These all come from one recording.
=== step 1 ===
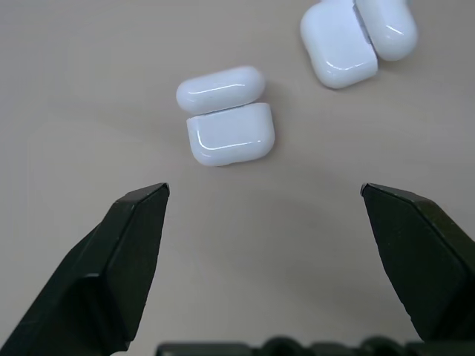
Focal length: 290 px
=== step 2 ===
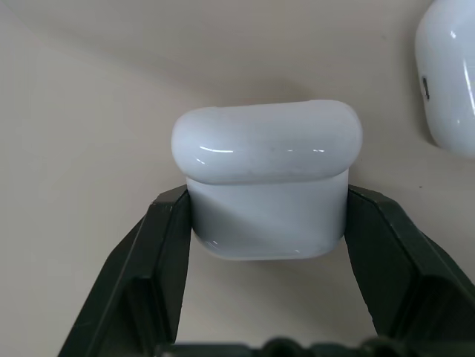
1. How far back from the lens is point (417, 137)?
About 88 millimetres
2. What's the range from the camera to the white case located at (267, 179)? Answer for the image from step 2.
About 78 millimetres
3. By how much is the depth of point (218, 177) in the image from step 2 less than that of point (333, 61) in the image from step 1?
71 millimetres
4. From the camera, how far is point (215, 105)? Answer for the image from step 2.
About 89 millimetres
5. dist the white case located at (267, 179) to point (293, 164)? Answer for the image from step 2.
About 8 millimetres
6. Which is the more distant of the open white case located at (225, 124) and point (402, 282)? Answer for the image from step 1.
The open white case located at (225, 124)
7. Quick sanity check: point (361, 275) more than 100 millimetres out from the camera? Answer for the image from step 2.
No
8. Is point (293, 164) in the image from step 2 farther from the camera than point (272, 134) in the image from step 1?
No
